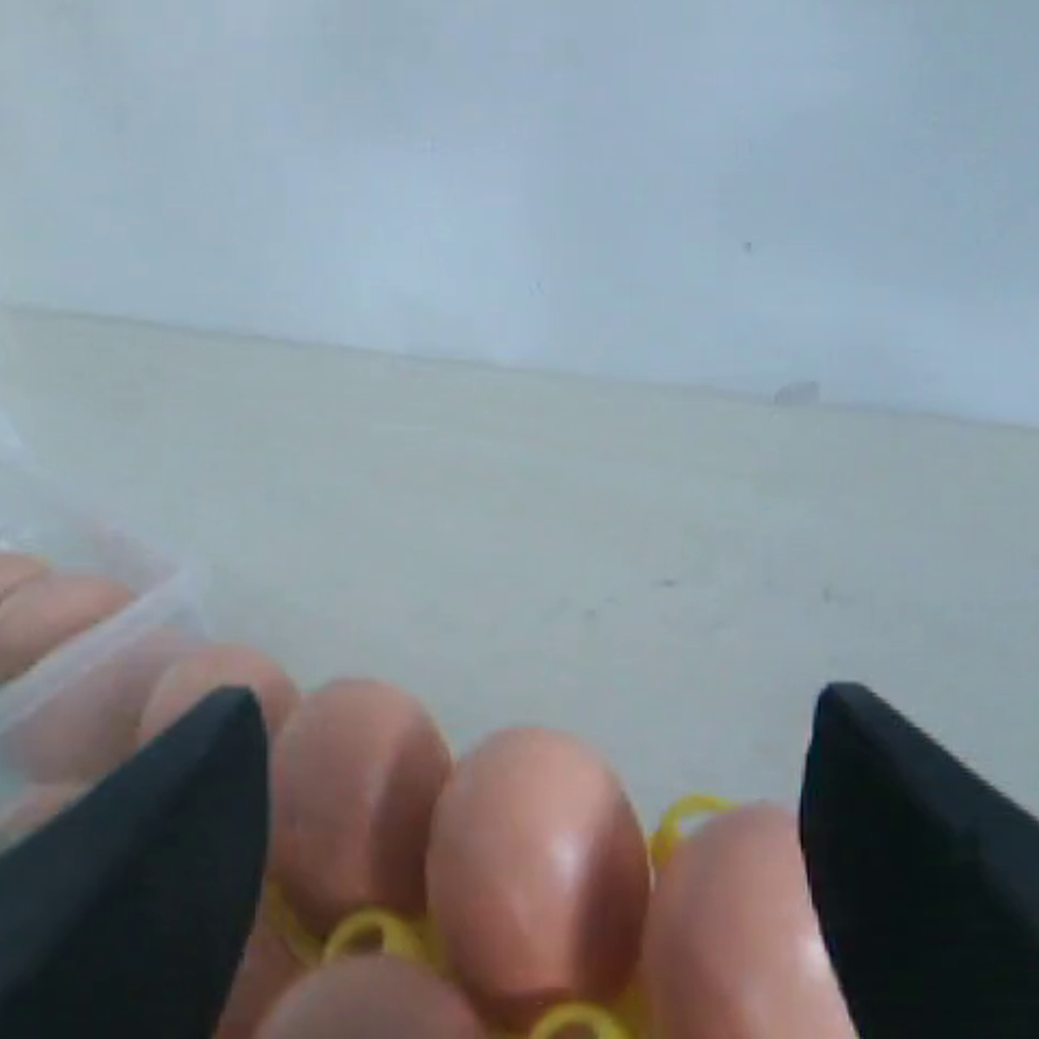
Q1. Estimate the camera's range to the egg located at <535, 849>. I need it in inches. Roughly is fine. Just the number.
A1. 7

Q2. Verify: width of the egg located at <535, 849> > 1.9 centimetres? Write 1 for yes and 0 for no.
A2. 1

